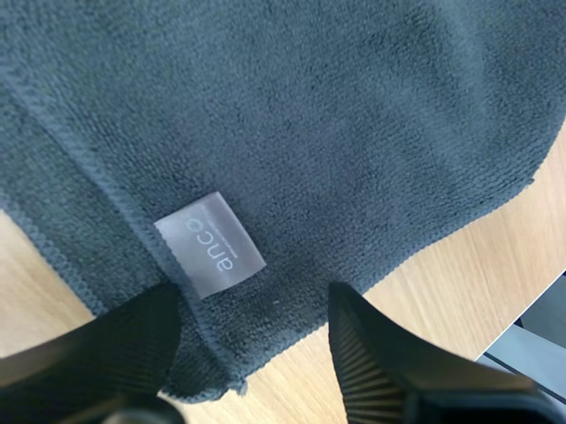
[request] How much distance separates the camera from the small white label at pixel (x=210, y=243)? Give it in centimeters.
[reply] Close to 9.4 centimeters.
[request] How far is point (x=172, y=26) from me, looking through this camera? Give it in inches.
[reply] Roughly 3.7 inches from the viewpoint.
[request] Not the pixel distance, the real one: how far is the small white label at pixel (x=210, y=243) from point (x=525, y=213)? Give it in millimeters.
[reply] Around 184 millimeters.
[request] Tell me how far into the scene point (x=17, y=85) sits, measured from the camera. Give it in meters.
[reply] 0.078 meters or so.
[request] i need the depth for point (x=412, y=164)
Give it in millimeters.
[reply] Point (x=412, y=164) sits about 118 millimeters away.
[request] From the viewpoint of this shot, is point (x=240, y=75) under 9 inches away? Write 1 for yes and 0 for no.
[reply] 1
